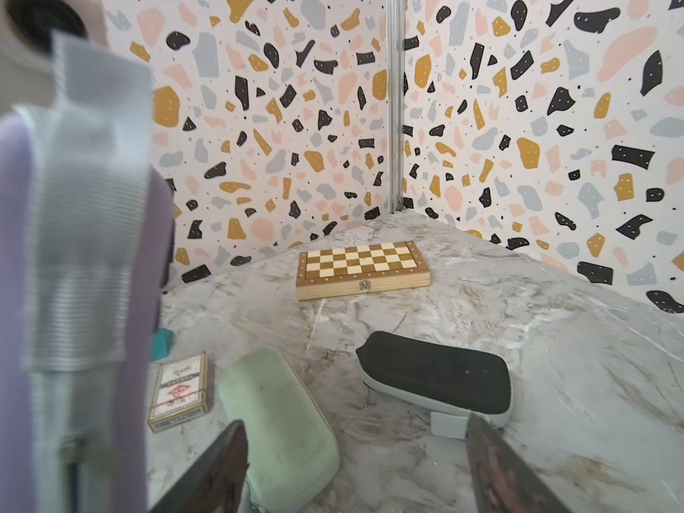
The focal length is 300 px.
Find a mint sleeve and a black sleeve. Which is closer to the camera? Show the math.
Mint sleeve: at (283, 429), depth ~ 29.7 cm
Black sleeve: at (434, 377), depth ~ 33.6 cm
Depths: 29.7 < 33.6
Answer: mint sleeve
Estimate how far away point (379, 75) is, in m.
0.775
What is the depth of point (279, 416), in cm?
30.9
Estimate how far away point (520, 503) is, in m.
0.066
